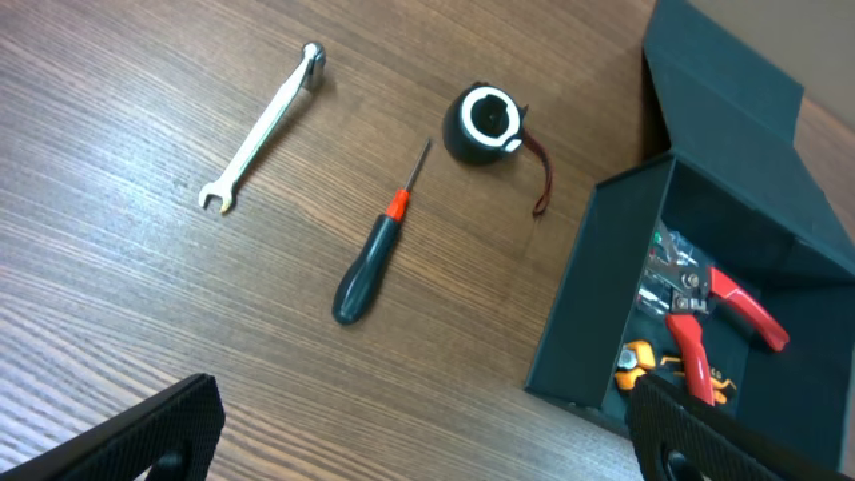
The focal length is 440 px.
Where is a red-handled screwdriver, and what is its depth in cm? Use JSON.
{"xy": [364, 278], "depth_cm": 28.1}
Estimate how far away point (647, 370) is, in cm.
33.8
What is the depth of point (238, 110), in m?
0.291
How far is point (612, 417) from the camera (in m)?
0.319
